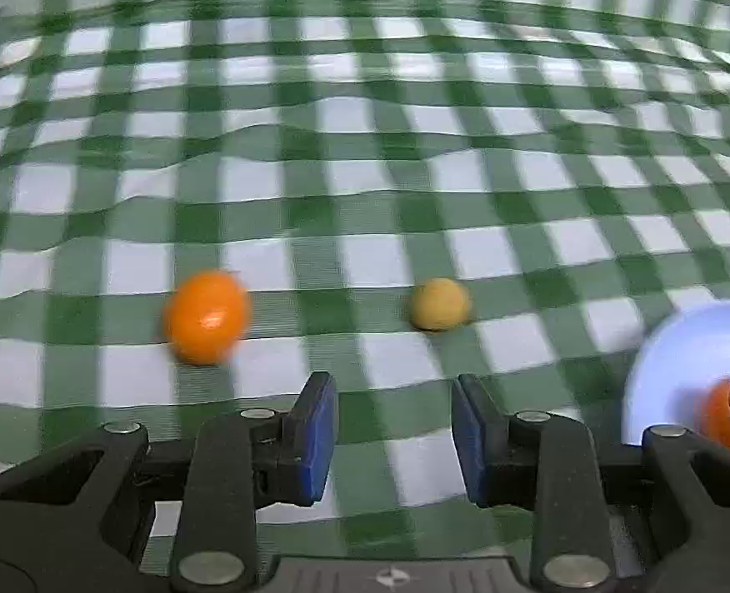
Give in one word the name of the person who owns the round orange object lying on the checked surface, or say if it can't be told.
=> Unknown
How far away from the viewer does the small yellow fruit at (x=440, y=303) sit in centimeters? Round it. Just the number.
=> 30
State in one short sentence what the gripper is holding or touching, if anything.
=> The gripper is open and isn't holding anything.
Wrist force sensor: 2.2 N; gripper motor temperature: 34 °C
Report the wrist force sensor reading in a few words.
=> 2.2 N
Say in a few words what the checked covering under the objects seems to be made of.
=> Woven cloth or fabric
